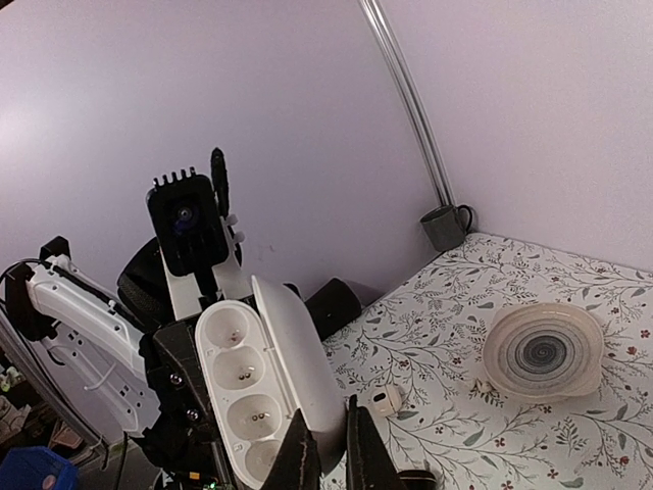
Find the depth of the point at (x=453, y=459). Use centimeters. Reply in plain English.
The point at (x=453, y=459) has a depth from the camera of 35.6 cm.
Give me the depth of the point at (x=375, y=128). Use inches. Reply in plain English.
In this image, the depth of the point at (x=375, y=128) is roughly 29.6 in.
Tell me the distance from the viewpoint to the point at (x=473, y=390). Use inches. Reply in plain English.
The point at (x=473, y=390) is at a depth of 17.2 in.
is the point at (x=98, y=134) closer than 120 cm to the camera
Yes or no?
Yes.
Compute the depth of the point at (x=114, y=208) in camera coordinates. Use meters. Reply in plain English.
The point at (x=114, y=208) sits 0.552 m from the camera.
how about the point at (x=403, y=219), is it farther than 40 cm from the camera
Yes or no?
Yes.
